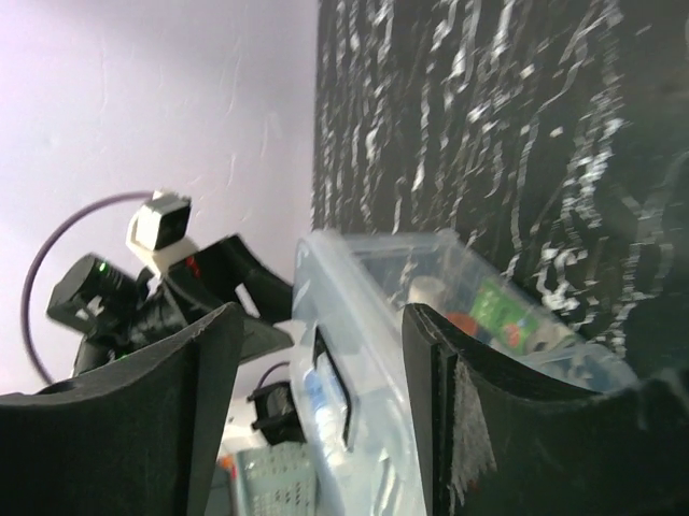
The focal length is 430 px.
**Question:** How far off is the handle from the hand's fingertips?
**Answer:** The gap between the jaw tips and the handle is about 148 mm.

